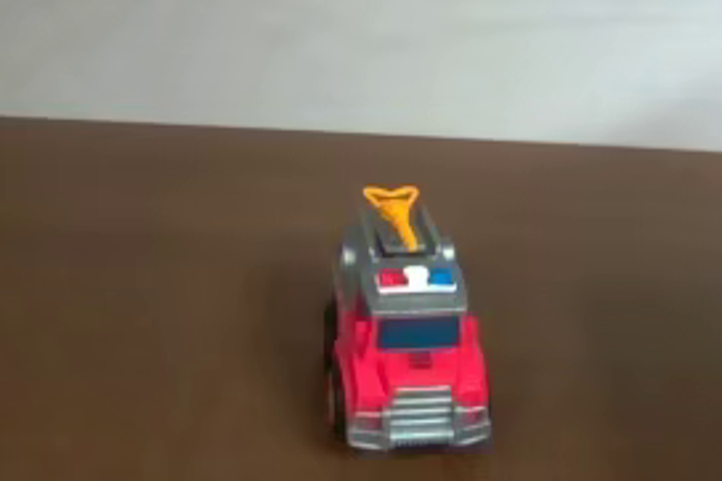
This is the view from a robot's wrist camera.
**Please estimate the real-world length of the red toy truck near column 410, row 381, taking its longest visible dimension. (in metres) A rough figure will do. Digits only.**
0.11

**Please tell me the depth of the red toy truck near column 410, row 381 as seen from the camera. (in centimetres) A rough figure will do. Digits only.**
33

